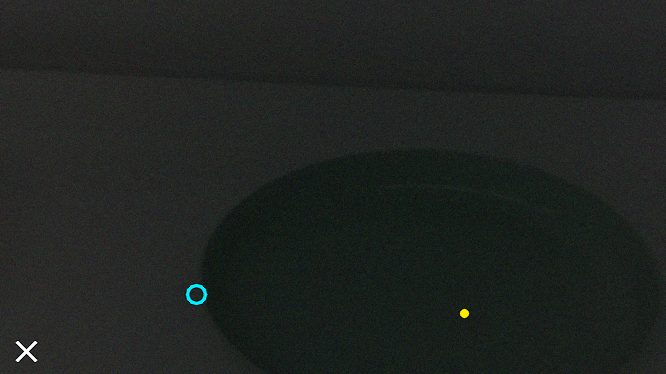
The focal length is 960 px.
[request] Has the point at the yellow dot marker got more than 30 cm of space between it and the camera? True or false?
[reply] True
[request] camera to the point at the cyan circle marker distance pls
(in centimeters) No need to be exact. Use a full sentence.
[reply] Measured from the camera, the point at the cyan circle marker is 41 cm away.
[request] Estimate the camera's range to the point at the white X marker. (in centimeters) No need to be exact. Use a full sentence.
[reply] The z-distance from the camera to the point at the white X marker is 38 cm.
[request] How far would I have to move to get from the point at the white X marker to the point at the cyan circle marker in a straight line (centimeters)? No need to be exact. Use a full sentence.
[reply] The point at the white X marker and the point at the cyan circle marker sit about 7 cm from each other.
